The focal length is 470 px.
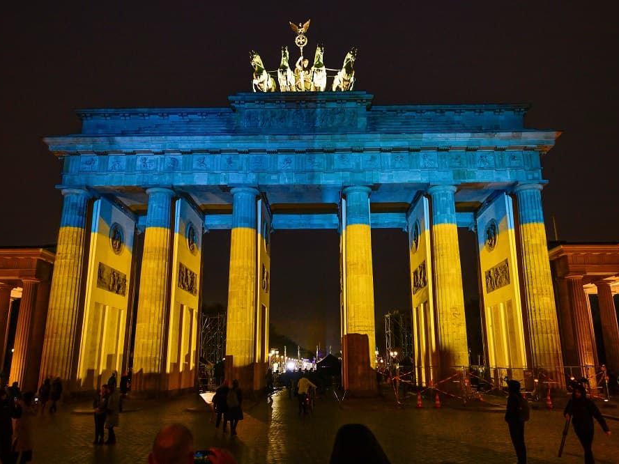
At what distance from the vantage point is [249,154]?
2711cm

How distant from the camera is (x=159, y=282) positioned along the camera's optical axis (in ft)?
84.2

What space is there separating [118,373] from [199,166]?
46.3ft

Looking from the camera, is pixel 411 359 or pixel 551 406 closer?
pixel 551 406

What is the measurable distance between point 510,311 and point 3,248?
31850 mm

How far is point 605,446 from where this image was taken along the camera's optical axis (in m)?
11.2

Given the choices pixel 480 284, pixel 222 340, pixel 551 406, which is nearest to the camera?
pixel 551 406

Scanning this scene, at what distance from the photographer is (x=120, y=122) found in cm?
2761

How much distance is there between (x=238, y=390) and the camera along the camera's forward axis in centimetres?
1400

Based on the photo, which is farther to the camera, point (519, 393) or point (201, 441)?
point (201, 441)

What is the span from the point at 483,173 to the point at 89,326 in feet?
76.9

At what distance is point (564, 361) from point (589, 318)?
5903mm

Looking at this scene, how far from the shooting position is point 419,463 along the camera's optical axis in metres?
9.58

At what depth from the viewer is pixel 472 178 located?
26.6 m

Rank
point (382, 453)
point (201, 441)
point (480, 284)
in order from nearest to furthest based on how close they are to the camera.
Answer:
point (382, 453) < point (201, 441) < point (480, 284)

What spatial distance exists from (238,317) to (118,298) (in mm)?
9525

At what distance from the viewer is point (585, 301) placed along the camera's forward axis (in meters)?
31.7

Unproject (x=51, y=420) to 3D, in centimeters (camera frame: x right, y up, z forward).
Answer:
(-937, -686, 1724)

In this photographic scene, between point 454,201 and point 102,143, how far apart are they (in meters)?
21.4

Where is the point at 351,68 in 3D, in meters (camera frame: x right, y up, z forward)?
(2.55, 9.90, 28.74)

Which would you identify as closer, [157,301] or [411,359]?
[157,301]

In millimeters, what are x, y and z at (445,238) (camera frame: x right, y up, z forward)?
(7460, -357, 26017)

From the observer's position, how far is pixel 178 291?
2784 centimetres
